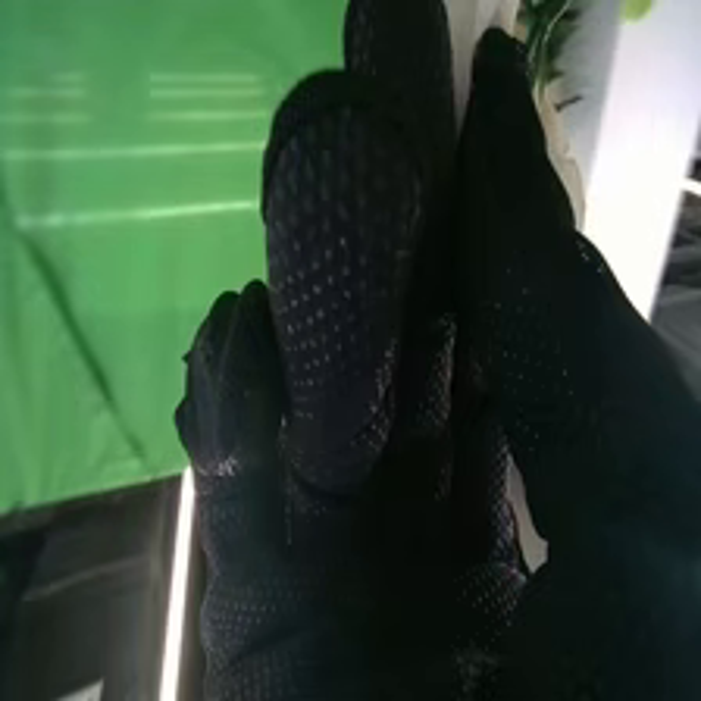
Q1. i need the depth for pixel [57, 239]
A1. The z-distance from the camera to pixel [57, 239] is 1.003 m.

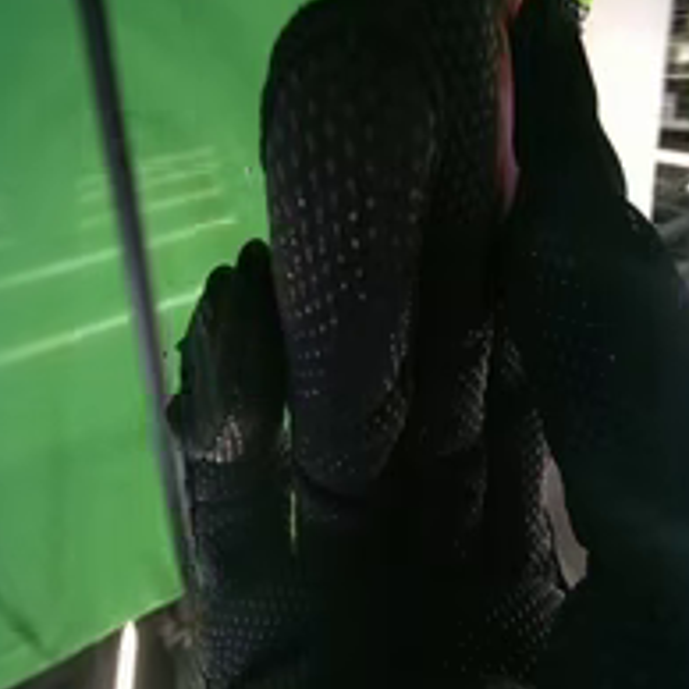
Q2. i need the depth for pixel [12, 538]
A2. The z-distance from the camera to pixel [12, 538] is 1.141 m.

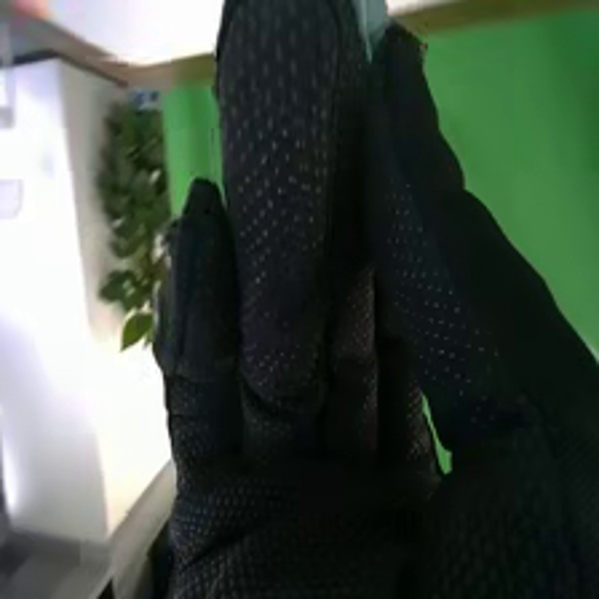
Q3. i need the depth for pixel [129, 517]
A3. The z-distance from the camera to pixel [129, 517] is 2.981 m.

